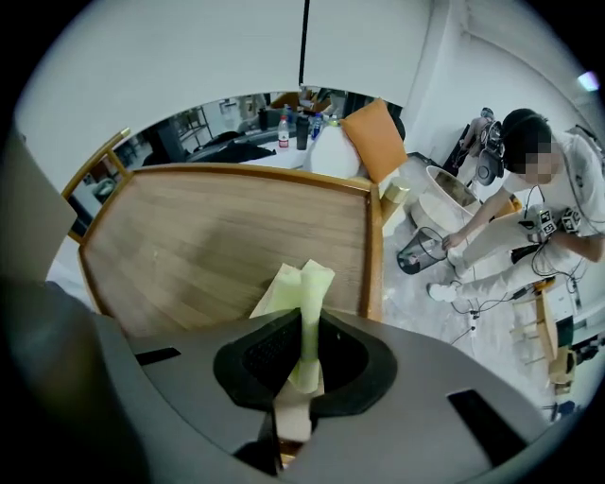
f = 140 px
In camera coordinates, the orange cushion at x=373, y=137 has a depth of 75 centimeters.
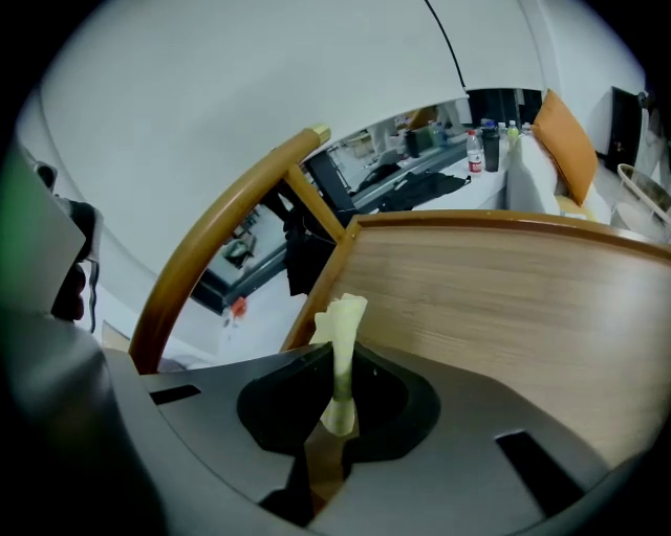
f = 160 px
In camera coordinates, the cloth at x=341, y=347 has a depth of 9 centimeters.
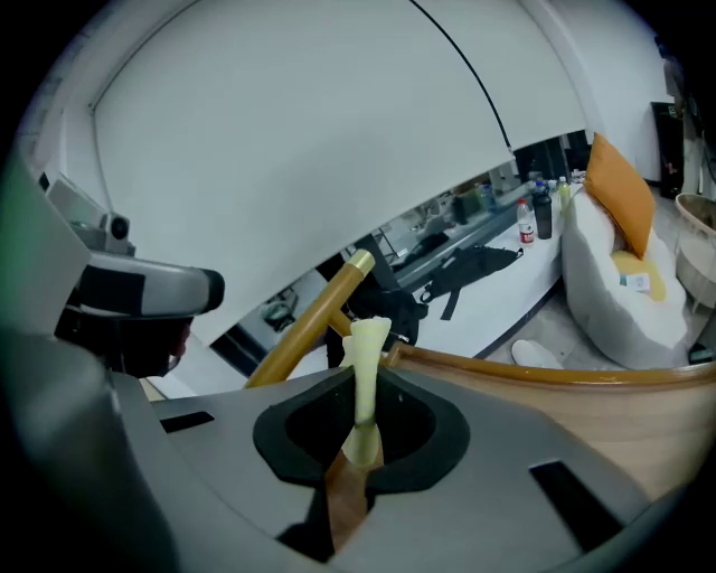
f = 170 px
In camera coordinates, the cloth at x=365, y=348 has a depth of 11 centimeters.
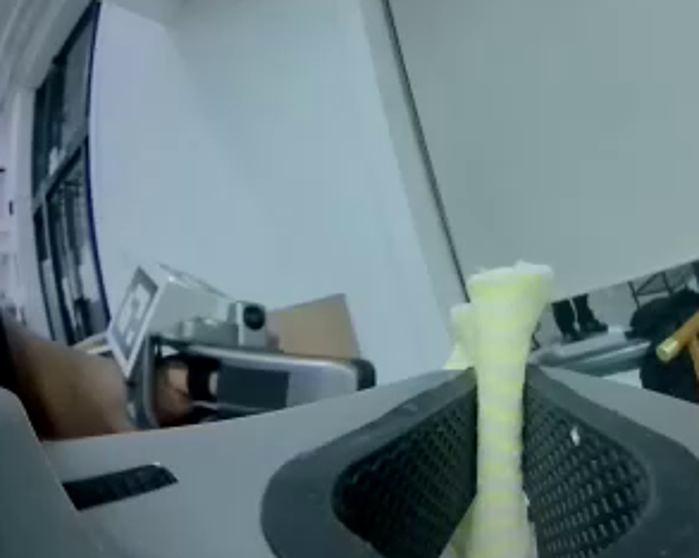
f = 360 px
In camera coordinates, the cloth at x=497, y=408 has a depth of 10 centimeters.
